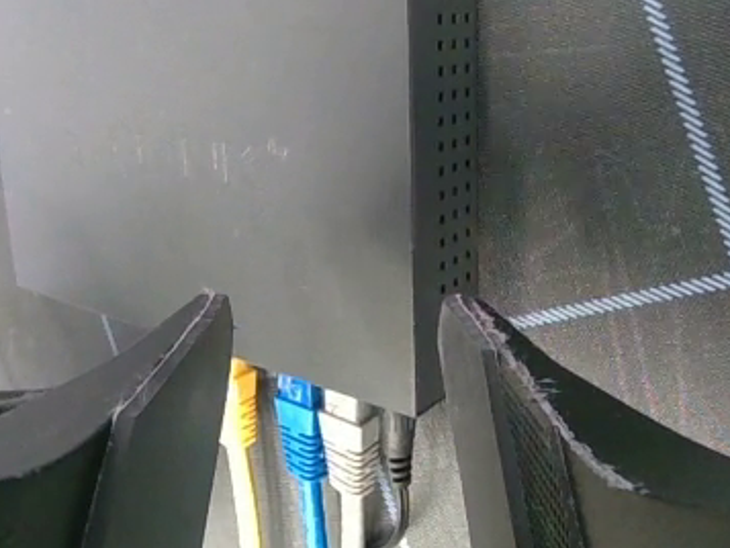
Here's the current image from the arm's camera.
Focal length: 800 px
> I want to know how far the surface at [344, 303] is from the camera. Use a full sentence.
From the viewpoint of this photo, the surface at [344, 303] is 174 mm away.
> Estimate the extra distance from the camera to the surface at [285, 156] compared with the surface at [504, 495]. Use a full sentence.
The extra depth of the surface at [285, 156] over the surface at [504, 495] is 70 mm.
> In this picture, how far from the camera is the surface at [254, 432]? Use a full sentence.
Measured from the camera, the surface at [254, 432] is 231 mm away.
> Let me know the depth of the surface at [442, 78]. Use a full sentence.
The surface at [442, 78] sits 157 mm from the camera.
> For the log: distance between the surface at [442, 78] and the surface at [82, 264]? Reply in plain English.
Straight-line distance, the surface at [442, 78] to the surface at [82, 264]: 131 mm.
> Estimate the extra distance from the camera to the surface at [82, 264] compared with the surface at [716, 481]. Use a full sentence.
In this image, the surface at [82, 264] is behind the surface at [716, 481] by roughly 166 mm.
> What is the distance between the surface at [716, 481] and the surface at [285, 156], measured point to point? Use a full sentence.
The estimated distance from the surface at [285, 156] to the surface at [716, 481] is 122 mm.
